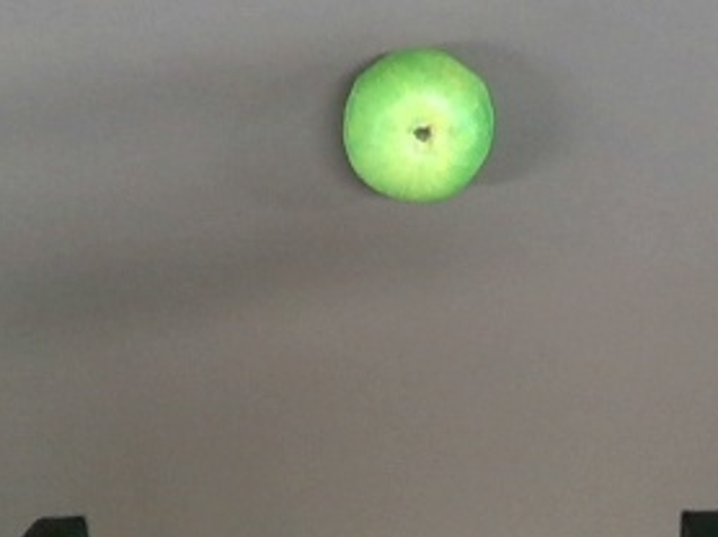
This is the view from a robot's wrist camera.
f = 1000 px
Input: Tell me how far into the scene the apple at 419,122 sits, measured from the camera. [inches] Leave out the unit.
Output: 19.5
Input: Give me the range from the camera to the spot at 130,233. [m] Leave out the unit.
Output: 0.588
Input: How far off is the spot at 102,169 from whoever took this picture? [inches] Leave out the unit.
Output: 22.6
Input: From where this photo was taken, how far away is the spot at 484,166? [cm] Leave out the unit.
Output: 55.5
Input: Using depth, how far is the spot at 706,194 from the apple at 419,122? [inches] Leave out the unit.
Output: 7.0
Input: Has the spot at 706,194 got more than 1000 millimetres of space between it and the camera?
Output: No.
